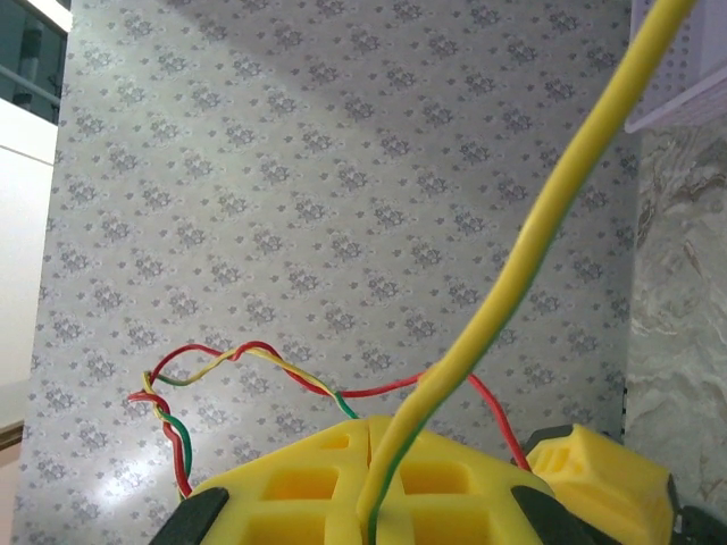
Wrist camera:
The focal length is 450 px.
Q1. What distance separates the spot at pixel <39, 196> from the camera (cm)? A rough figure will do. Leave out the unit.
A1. 220

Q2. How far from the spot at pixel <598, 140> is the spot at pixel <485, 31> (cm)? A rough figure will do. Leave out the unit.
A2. 80

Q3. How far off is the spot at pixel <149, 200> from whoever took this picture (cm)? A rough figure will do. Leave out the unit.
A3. 74

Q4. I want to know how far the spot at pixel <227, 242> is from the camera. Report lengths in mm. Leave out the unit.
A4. 731

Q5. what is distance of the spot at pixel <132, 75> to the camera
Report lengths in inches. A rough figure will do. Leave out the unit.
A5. 29

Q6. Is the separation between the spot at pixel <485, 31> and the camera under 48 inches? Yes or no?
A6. Yes

